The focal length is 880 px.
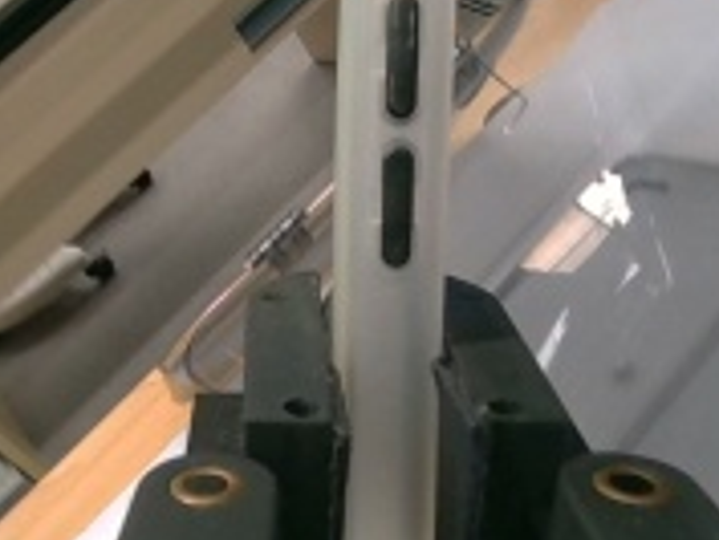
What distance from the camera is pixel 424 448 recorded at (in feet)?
0.295

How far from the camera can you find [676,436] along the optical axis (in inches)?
8.54

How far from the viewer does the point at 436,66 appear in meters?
0.089

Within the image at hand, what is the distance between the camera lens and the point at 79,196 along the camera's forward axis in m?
1.434

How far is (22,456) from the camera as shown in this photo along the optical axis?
1495 millimetres

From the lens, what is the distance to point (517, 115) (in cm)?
39.6

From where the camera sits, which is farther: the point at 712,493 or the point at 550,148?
the point at 550,148

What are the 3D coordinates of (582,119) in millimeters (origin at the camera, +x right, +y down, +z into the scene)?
(102, -69, 423)

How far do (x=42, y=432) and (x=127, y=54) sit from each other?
78.5 cm

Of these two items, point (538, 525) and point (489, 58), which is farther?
point (489, 58)

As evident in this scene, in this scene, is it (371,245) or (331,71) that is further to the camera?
(331,71)

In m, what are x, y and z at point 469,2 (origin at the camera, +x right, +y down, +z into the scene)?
(0.217, -0.544, 1.838)

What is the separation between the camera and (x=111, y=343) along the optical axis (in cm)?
182.3

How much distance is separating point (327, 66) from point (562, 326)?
1946 mm

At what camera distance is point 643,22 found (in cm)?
36.7

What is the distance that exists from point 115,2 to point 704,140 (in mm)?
1165

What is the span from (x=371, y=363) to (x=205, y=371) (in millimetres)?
234
